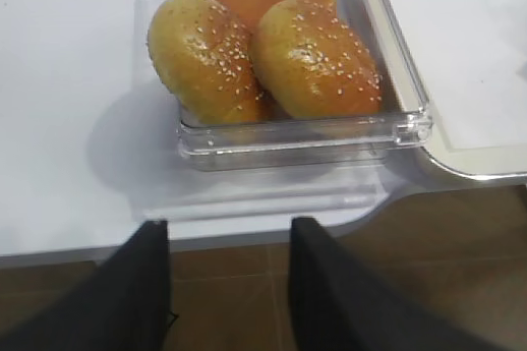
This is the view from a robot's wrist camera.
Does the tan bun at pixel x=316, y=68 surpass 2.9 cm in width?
Yes
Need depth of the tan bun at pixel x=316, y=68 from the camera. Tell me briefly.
The camera sees the tan bun at pixel x=316, y=68 at a depth of 25.4 cm.
